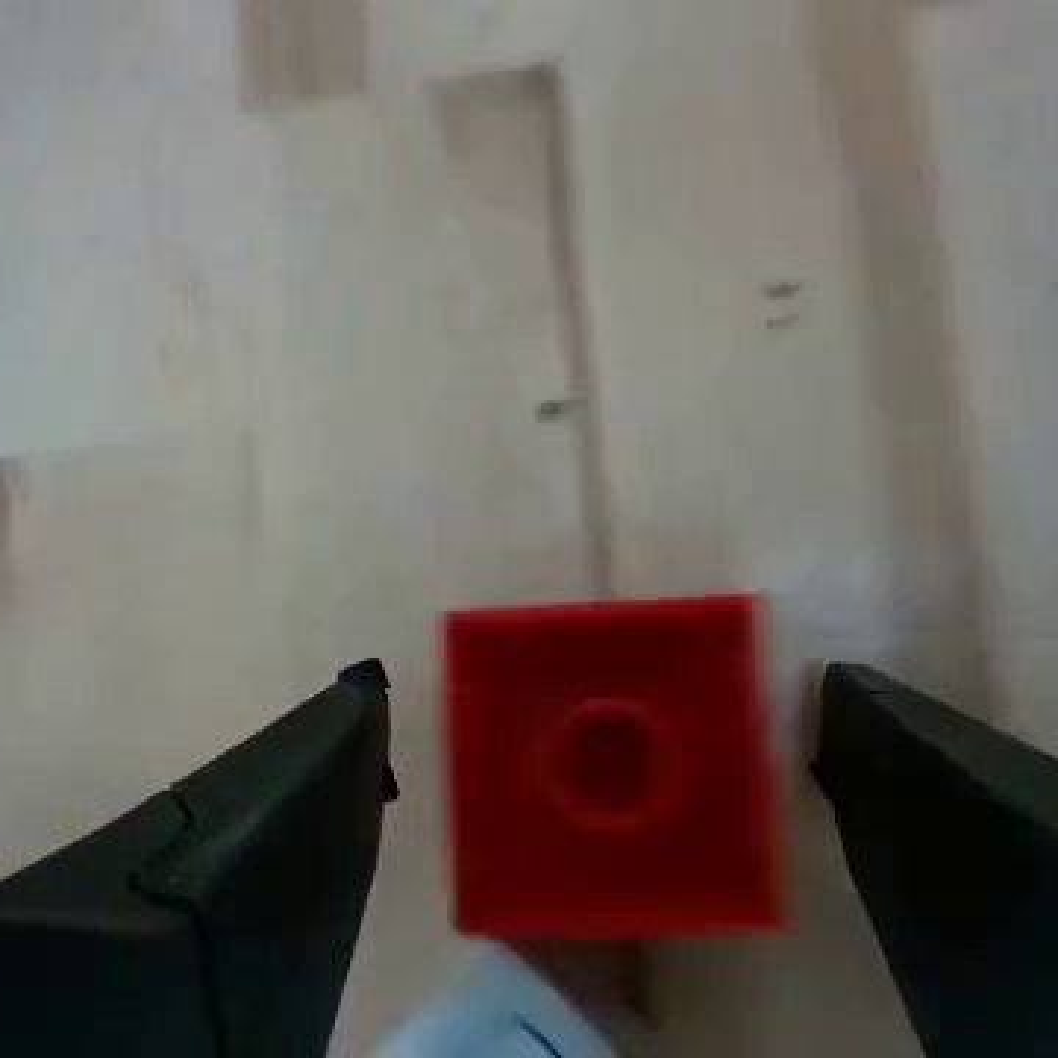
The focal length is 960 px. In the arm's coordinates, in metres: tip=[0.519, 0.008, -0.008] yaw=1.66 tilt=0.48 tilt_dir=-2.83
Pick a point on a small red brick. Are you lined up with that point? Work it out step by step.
Small red brick: at (612, 768)
Going straight down, the gripper lands at: (614, 703)
Offset right in the image ~ 0.001 m
Offset up in the image ~ -0.005 m
Image right, in the arm's axes = (cos(yaw), sin(yaw)) = (cos(1.66), sin(1.66)) = (-0.089, 0.996)
Image up, in the arm's axes = (-sin(yaw), cos(yaw)) = (-0.996, -0.089)
Move = offset right * image right + offset up * image up = 0.001 * (-0.089, 0.996) + (-0.005) * (-0.996, -0.089) = (0.005, 0.001) m
Goal = tip + move = (0.519, 0.008) + (0.005, 0.001) = (0.524, 0.009) m
Length of the move = sqrt(0.005**2 + 0.001**2) = 0.005 m
Lined up (within 0.02 m)? 0.005 < 0.02, so yes
